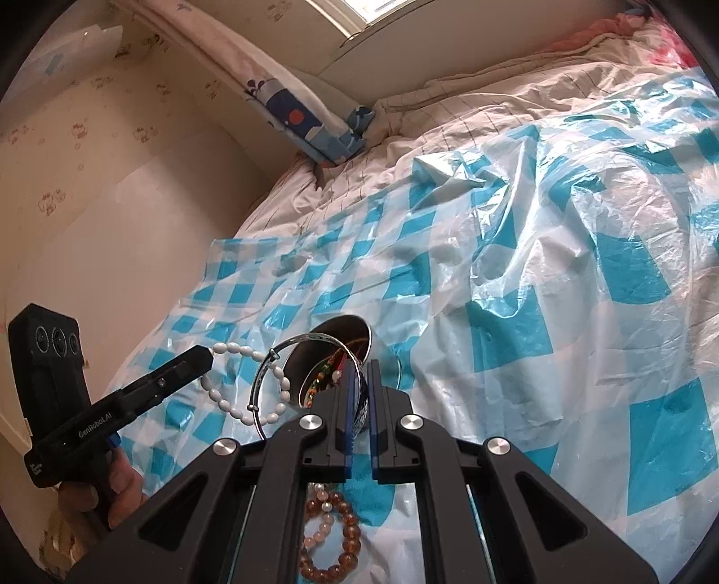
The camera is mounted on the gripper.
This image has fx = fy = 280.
| farther object (pixel (463, 262) | pixel (436, 376)) | Pixel (463, 262). |
| camera proximity pixel (349, 136) vs pixel (254, 236) | Pixel (254, 236). |
| lens-to-pixel (328, 304) distance | 366mm. |
